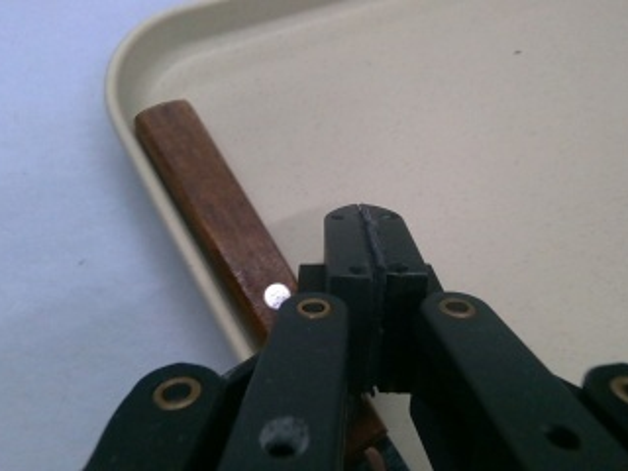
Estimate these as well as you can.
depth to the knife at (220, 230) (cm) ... 10
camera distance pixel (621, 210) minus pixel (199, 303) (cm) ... 3
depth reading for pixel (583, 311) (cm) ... 12
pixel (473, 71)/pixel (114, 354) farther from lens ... pixel (473, 71)
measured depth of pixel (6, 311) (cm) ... 10
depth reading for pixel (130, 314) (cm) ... 10
